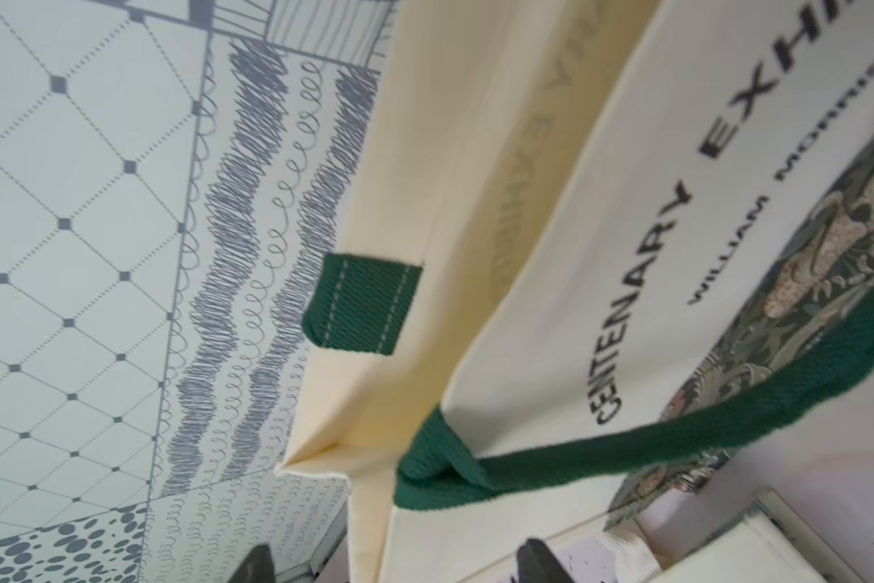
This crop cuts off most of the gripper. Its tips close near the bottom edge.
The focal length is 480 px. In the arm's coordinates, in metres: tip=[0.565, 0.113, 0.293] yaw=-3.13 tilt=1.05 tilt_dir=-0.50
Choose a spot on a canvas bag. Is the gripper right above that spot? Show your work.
Canvas bag: pixel (583, 201)
Where the gripper would land: (834, 401)
Error right in the image ≈ 0.012 m (measured in the arm's xy plane; from this camera angle, the point appears left of the landing spot)
Error up in the image ≈ 0.071 m
Image right, in the arm's axes = (cos(yaw), sin(yaw)) = (cos(-3.13), sin(-3.13)) = (-1.000, -0.012)
Image up, in the arm's axes = (-sin(yaw), cos(yaw)) = (0.012, -1.000)
Move = error right × image right + error up × image up = 0.012 × (-1.000, -0.012) + 0.071 × (0.012, -1.000) = (-0.011, -0.071) m
Target = tip + move = (0.565, 0.113) + (-0.011, -0.071) = (0.554, 0.042) m
Length of the move = √((-0.011)² + (-0.071)²) = 0.072 m
Lined up (within 0.02 m)? 0.072 ≥ 0.02, so no
